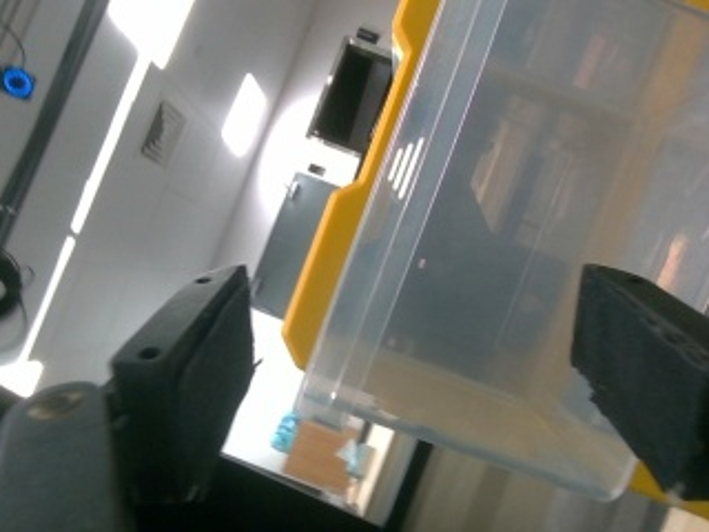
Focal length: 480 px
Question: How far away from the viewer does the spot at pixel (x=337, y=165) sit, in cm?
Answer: 329.2cm

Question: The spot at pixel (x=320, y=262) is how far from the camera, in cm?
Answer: 18.6cm

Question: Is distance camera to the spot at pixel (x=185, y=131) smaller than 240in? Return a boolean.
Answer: True

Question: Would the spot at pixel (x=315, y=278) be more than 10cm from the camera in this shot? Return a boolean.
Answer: True

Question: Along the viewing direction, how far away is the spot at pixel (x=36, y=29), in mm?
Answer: 1862mm

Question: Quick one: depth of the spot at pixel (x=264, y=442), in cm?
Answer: 331.1cm

